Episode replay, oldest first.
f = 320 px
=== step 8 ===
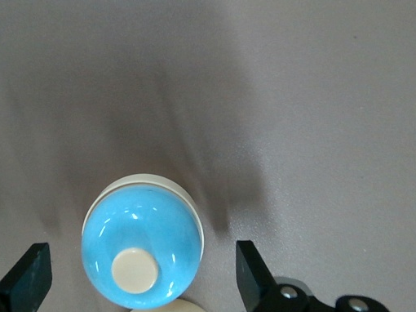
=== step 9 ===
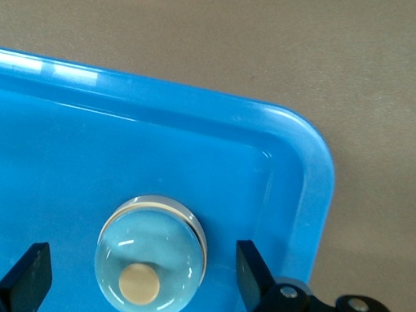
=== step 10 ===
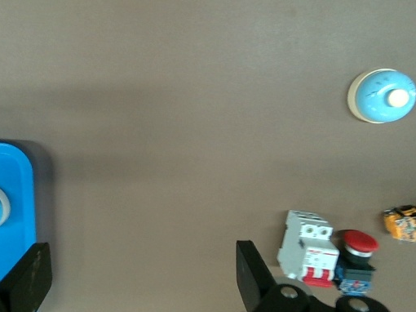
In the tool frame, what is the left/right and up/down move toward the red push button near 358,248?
25.1 centimetres right, 10.8 centimetres down.
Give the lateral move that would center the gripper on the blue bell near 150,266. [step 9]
0.4 centimetres right.
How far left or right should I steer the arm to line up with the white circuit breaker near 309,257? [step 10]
17.6 centimetres right.
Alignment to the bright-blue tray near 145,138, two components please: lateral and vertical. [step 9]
0.0 centimetres right, 5.3 centimetres up.
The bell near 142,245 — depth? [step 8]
13.4 centimetres.
